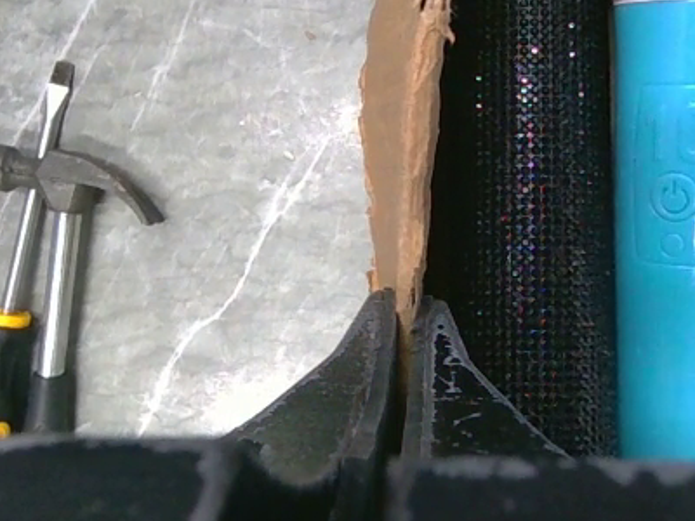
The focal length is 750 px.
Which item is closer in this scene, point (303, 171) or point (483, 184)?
point (483, 184)

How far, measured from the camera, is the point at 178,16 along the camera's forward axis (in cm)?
29.7

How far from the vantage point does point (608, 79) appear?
0.160m

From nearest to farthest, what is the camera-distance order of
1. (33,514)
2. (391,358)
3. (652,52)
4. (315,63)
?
(33,514)
(391,358)
(652,52)
(315,63)

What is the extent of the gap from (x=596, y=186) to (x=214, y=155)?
177 mm

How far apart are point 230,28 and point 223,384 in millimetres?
140

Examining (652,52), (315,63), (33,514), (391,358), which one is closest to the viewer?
(33,514)

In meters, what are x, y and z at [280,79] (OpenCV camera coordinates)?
(-0.025, -0.071, 0.294)

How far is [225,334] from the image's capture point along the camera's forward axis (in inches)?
12.17

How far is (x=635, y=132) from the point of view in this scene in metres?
0.150

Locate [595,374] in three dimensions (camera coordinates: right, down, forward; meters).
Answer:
(0.056, 0.025, 0.164)

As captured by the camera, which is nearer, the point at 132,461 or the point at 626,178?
the point at 132,461

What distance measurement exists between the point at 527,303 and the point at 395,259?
3.9 cm

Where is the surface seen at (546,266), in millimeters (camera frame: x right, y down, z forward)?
(44, 1, 162)

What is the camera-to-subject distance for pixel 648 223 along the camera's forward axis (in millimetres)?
151

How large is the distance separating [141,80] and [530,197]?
194 millimetres

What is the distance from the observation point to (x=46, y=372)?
309mm

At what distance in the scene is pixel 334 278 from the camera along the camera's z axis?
0.983 ft

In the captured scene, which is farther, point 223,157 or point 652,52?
point 223,157

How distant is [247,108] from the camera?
0.975 feet

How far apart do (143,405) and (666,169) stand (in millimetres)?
238

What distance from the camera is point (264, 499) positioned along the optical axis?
42 millimetres
